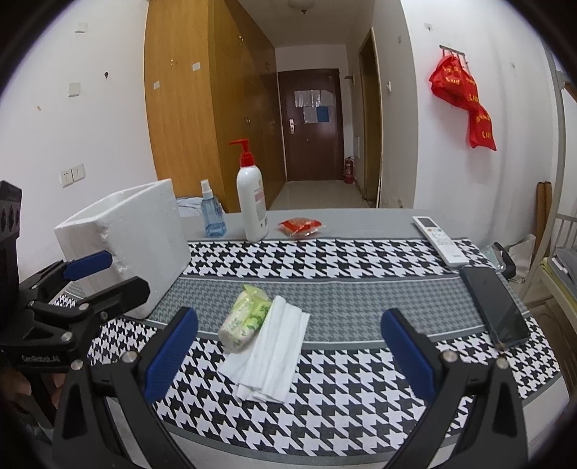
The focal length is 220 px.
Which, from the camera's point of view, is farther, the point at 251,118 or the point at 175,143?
the point at 251,118

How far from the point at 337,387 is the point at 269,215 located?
1.452ft

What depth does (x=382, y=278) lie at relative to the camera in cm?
30.5

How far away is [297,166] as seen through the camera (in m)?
3.739

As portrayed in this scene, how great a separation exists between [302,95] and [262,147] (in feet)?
5.354

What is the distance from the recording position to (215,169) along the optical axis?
4.605 feet

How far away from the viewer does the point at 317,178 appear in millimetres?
3804

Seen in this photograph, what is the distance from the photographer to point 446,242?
0.333m

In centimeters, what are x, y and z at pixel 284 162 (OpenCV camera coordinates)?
(-7.3, -147.5, 372.0)

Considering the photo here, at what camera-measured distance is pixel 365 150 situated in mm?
2477

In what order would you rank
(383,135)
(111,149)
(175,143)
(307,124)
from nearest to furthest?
(111,149) → (175,143) → (383,135) → (307,124)

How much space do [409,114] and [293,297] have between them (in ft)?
4.608

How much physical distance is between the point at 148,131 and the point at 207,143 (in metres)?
0.558

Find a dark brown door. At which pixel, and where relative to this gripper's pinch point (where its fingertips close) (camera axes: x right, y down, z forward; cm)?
(310, 123), offset (36.3, -211.0, 319.9)

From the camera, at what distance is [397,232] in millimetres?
423

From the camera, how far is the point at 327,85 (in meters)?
2.933

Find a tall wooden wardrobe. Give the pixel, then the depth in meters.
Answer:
(202, 108), 1.183 meters

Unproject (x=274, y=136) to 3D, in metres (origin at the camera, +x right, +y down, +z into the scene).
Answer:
(-0.210, -1.603, 2.982)

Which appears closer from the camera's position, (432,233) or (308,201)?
(432,233)
